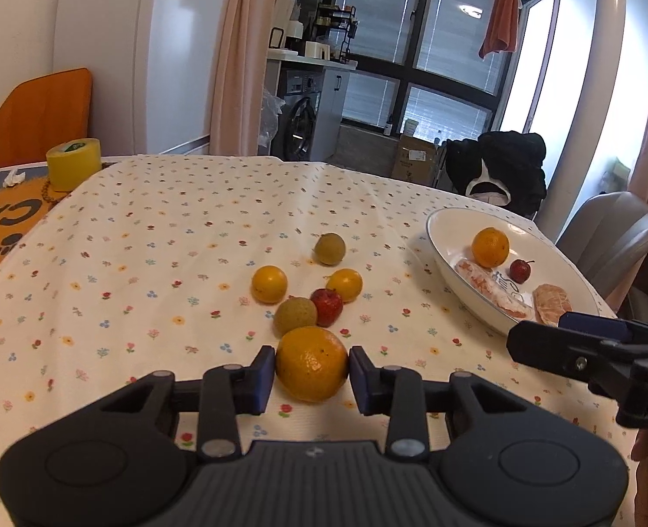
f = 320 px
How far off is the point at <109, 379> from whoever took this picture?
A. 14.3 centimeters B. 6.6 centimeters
A
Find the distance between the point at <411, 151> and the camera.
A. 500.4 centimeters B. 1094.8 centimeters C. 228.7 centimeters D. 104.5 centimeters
C
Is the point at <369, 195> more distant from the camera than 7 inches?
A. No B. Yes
B
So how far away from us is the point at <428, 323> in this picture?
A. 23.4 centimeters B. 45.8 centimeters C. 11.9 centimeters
A
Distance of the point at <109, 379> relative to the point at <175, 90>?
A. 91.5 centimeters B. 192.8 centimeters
A
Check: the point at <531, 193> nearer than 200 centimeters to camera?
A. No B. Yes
B
